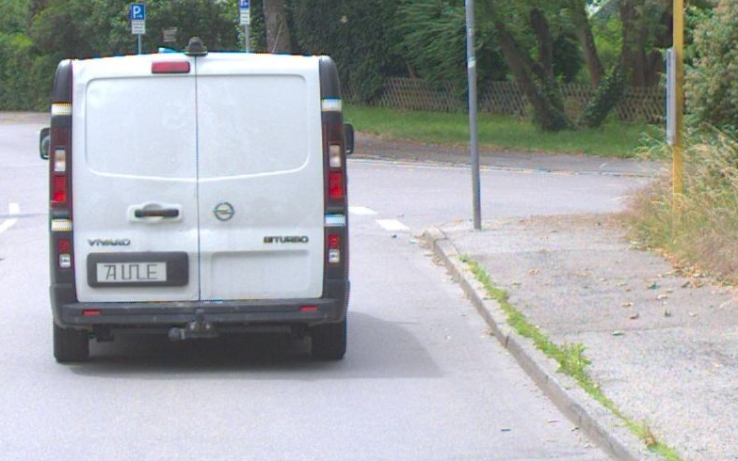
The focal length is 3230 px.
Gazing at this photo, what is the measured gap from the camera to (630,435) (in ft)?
48.7

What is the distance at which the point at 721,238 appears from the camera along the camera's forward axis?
26.3 m

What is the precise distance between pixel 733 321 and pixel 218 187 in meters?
3.77

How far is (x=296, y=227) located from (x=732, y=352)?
2.64 metres

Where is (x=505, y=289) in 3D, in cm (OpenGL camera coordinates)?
(104, -44, -2447)

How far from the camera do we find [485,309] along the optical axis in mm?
24089

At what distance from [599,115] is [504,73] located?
856 centimetres

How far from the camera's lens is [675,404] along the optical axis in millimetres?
15950

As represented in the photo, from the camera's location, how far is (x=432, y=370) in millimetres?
19222

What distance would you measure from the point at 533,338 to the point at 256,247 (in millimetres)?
2810

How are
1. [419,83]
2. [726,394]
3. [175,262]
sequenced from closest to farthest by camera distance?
[726,394], [175,262], [419,83]

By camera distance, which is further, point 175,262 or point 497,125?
point 497,125

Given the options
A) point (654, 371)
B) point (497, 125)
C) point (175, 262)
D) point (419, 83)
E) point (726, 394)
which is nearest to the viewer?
point (726, 394)

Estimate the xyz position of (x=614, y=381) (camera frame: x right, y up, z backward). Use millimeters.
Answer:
(1265, -776, -16781)

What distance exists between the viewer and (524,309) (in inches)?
895

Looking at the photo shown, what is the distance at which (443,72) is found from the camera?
2893 inches

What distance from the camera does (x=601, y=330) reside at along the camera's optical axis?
20673mm

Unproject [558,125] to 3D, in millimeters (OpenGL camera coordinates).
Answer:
(3667, 2016, -62489)

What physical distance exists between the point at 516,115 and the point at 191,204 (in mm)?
46017

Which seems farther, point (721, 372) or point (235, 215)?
point (235, 215)

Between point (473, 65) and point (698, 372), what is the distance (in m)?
54.9

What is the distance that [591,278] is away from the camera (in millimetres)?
25212

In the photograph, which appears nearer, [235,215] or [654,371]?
[654,371]
